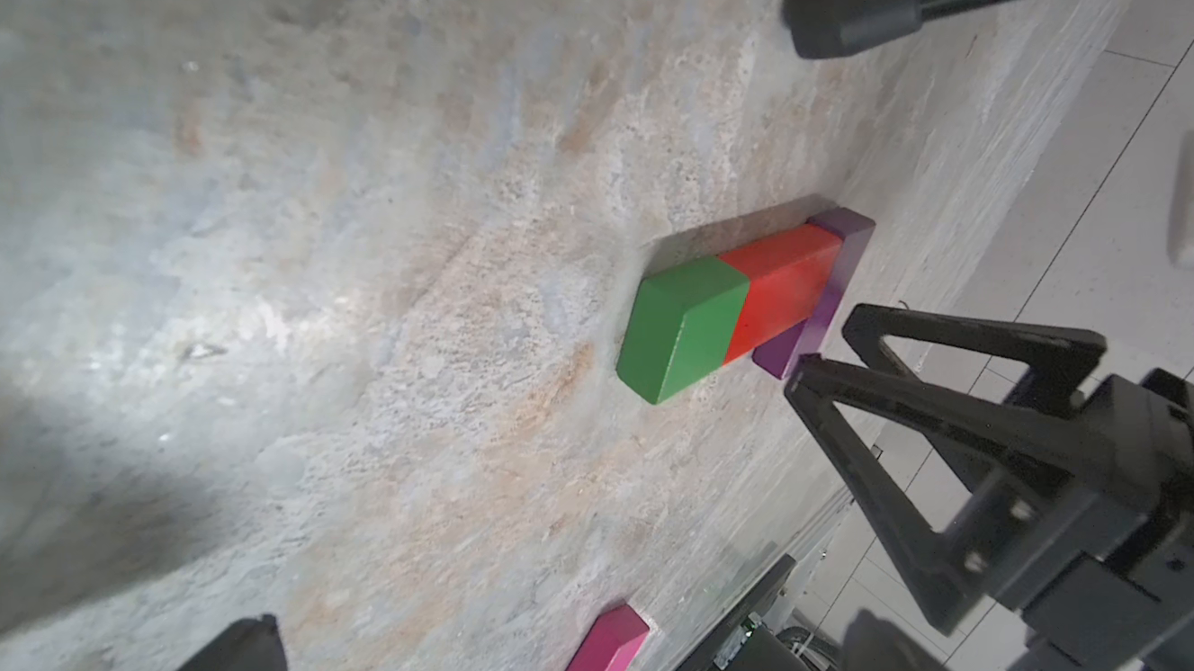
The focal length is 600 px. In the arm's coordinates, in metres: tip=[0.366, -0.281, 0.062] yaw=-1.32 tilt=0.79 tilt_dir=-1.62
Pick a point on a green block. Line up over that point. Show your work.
Green block: at (688, 304)
Where the gripper would land: (405, 452)
Offset right in the image ≈ 0.069 m
Offset up in the image ≈ 0.005 m
Image right, in the arm's axes = (cos(yaw), sin(yaw)) = (cos(-1.32), sin(-1.32)) = (0.248, -0.969)
Image up, in the arm's axes = (-sin(yaw), cos(yaw)) = (0.969, 0.248)
Move = offset right × image right + offset up × image up = 0.069 × (0.248, -0.969) + 0.005 × (0.969, 0.248) = (0.022, -0.066) m
Target = tip + move = (0.366, -0.281) + (0.022, -0.066) = (0.388, -0.347) m
Distance to move = √(0.022² + (-0.066)²) = 0.070 m
Lined up already (within 0.02 m)? 0.070 ≥ 0.02, so no
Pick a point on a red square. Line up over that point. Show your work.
Red square: at (790, 263)
Where the gripper would land: (405, 452)
Offset right in the image ≈ 0.119 m
Offset up in the image ≈ -0.007 m (measured parallel to the ground, though from here the point appears above the landing spot)
Image right, in the arm's axes = (cos(yaw), sin(yaw)) = (cos(-1.32), sin(-1.32)) = (0.248, -0.969)
Image up, in the arm's axes = (-sin(yaw), cos(yaw)) = (0.969, 0.248)
Move = offset right × image right + offset up × image up = 0.119 × (0.248, -0.969) + (-0.007) × (0.969, 0.248) = (0.023, -0.117) m
Target = tip + move = (0.366, -0.281) + (0.023, -0.117) = (0.389, -0.398) m
Distance to move = √(0.023² + (-0.117)²) = 0.119 m
Lined up already (within 0.02 m)? 0.119 ≥ 0.02, so no
